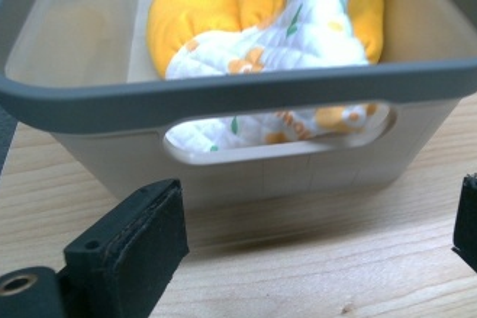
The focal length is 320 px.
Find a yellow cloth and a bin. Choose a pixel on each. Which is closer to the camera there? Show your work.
Yellow cloth: at (181, 18), depth ≈ 19.2 cm
Bin: at (68, 74), depth ≈ 14.5 cm
Compare the depths: 14.5 < 19.2
Answer: bin
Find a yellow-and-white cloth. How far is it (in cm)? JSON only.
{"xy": [300, 37], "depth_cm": 13.2}
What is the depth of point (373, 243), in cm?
16.5
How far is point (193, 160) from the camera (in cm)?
12.2
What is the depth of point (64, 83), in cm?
14.0
